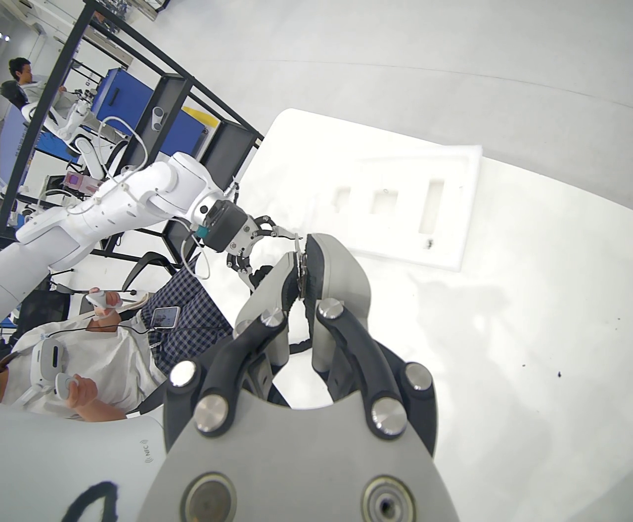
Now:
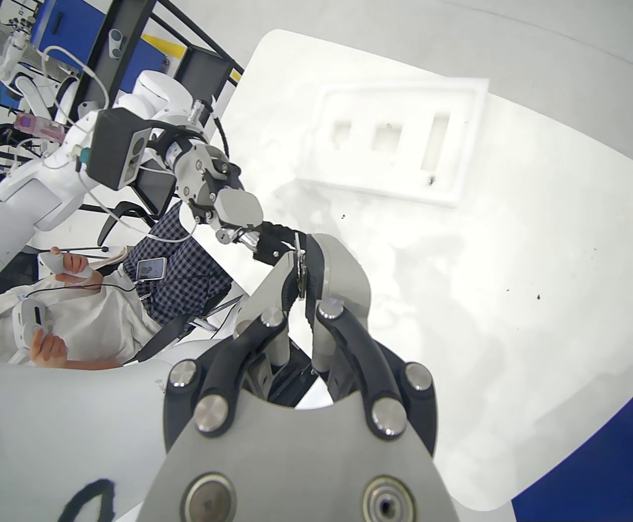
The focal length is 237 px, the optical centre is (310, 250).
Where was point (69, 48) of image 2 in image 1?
[124, 118]
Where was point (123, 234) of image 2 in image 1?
[151, 278]
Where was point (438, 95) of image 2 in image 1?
[432, 163]
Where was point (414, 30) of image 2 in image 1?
[422, 98]
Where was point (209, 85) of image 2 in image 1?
[236, 152]
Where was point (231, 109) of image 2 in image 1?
[249, 175]
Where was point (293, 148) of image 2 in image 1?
[299, 210]
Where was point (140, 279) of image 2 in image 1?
[153, 327]
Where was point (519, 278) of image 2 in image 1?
[533, 351]
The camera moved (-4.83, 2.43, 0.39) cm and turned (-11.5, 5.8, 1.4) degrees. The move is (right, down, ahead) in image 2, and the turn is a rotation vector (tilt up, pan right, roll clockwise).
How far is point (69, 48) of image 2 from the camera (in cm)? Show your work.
Match in image 1: (124, 118)
Lens distortion: too large to triangulate
Estimated depth: about 119.2 cm
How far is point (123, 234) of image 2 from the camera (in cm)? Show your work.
Match in image 1: (151, 278)
Lens distortion: small
Without the rotation = (151, 278) rotated by (11.5, -5.8, -1.4) degrees = (115, 235)
Disparity in x = 115 - 123 = -8 px, too small to triangulate
Estimated depth: about 184.1 cm
